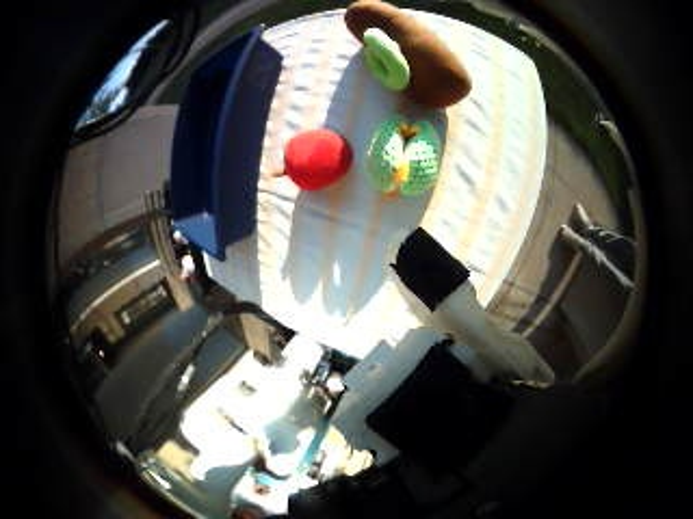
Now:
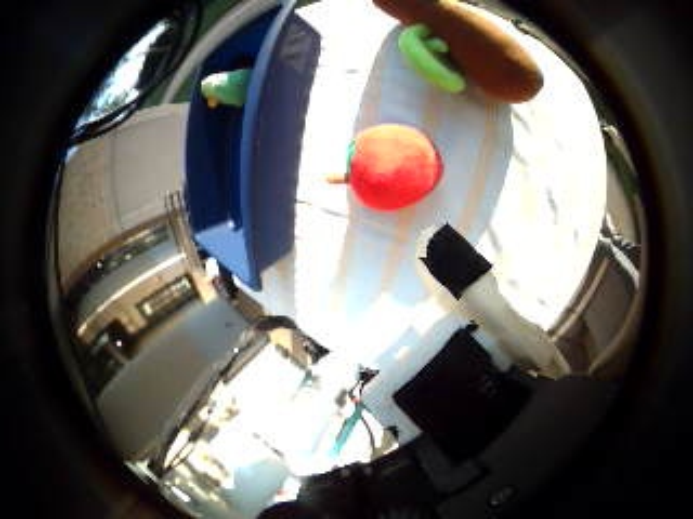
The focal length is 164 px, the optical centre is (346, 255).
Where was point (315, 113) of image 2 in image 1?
[276, 120]
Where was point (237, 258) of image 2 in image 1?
[208, 241]
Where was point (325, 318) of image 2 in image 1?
[284, 297]
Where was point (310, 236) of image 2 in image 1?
[267, 219]
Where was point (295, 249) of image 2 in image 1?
[257, 232]
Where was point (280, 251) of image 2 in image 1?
[243, 233]
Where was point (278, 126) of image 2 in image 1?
[244, 132]
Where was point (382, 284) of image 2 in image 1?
[324, 257]
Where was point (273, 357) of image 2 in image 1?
[251, 363]
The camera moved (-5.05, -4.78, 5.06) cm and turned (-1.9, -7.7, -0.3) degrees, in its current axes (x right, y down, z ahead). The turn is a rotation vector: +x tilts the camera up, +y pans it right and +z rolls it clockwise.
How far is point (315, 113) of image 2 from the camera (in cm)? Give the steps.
In image 1: (276, 120)
Lens distortion: too large to triangulate
Depth by eye ≈ 17.1 cm
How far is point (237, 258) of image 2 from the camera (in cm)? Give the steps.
In image 1: (208, 241)
Lens distortion: too large to triangulate
Depth by eye ≈ 24.3 cm
